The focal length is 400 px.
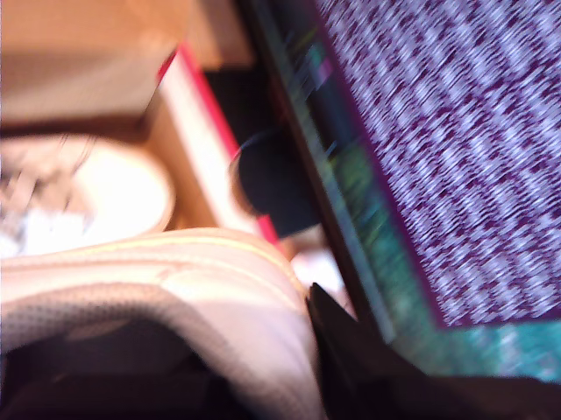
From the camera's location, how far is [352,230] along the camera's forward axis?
261 millimetres

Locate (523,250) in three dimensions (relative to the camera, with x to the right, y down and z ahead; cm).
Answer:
(11.3, 1.9, 19.1)

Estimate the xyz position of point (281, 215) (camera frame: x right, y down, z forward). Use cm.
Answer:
(-0.3, 0.4, 26.4)

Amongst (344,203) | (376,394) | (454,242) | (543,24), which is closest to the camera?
(376,394)

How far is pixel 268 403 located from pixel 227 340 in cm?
1.4

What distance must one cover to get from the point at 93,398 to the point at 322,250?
0.228m

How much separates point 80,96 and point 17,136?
5.7 centimetres

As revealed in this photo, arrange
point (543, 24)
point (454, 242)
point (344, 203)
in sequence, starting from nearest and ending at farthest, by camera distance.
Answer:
point (543, 24)
point (454, 242)
point (344, 203)

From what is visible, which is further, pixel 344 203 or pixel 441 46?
pixel 344 203

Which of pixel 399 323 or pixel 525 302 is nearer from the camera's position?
pixel 525 302

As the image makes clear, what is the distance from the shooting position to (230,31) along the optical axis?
28.1cm

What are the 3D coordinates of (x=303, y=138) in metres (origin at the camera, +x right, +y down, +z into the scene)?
(0.012, -0.049, 0.274)

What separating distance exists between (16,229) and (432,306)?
23.5 centimetres

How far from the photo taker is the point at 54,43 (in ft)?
0.698

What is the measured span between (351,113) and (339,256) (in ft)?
0.311

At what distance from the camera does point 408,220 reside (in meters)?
0.231

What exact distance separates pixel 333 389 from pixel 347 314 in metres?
0.020

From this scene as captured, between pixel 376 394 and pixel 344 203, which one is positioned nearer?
pixel 376 394

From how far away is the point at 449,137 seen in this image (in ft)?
0.675

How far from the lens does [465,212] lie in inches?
8.15

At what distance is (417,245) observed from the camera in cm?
23.0

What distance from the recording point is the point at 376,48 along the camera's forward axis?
225 mm

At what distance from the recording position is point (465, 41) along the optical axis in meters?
0.192
